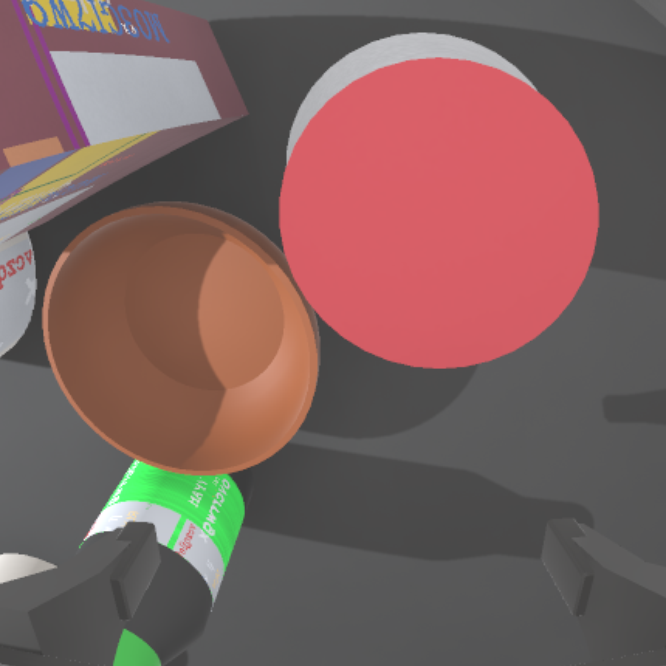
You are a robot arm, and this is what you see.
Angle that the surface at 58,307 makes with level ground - 86°
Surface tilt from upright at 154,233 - 44°
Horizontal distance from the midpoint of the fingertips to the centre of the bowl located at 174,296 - 5.8 cm
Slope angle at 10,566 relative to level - 90°
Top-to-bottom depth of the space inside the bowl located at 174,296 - 2.8 cm
